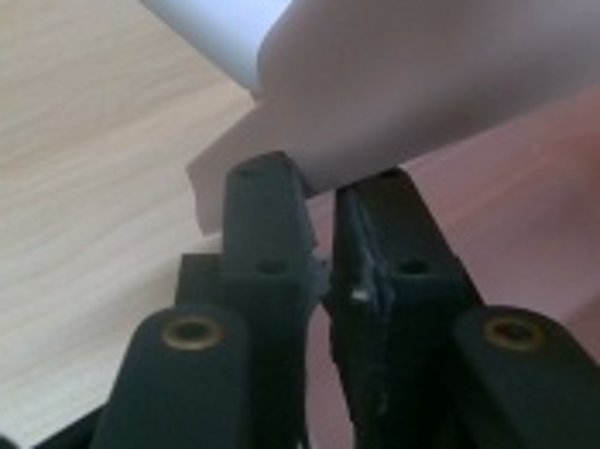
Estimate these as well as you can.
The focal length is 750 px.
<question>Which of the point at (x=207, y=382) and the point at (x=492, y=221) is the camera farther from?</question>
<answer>The point at (x=492, y=221)</answer>
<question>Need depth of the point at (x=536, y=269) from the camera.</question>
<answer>About 13.8 inches</answer>
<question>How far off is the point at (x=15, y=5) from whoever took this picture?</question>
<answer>About 13.8 inches</answer>
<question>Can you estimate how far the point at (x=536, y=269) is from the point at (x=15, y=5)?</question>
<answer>About 10.9 inches</answer>
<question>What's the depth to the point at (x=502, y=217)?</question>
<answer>About 14.0 inches</answer>
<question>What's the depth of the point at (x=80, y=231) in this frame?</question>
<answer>About 12.5 inches</answer>
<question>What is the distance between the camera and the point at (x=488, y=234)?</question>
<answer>About 13.8 inches</answer>
